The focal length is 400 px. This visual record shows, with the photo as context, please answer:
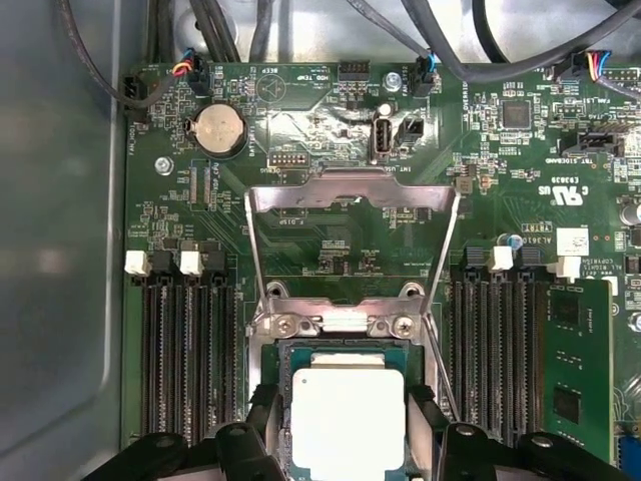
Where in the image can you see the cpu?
(349, 421)

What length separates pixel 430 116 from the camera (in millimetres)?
165

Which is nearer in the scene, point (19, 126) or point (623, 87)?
point (19, 126)

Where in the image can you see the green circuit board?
[331,130]

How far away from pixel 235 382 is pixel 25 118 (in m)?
0.115

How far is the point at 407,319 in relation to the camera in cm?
15.6

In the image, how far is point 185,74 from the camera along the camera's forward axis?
15.1cm

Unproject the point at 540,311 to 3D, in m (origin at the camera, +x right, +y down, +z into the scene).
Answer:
(0.087, 0.026, 0.155)

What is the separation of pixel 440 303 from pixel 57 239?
140 mm

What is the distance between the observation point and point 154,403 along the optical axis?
159 mm

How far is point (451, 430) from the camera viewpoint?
0.350 feet

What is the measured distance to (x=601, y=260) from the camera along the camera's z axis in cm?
16.1

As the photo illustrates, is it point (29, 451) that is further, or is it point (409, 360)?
point (409, 360)

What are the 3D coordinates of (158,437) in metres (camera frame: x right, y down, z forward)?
(-0.042, 0.051, 0.105)

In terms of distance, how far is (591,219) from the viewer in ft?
0.532

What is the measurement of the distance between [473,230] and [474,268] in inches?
0.81

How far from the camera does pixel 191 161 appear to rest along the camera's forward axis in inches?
6.48

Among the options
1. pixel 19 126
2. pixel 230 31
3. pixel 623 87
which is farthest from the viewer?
pixel 230 31

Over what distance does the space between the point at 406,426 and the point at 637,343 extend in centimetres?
10.1
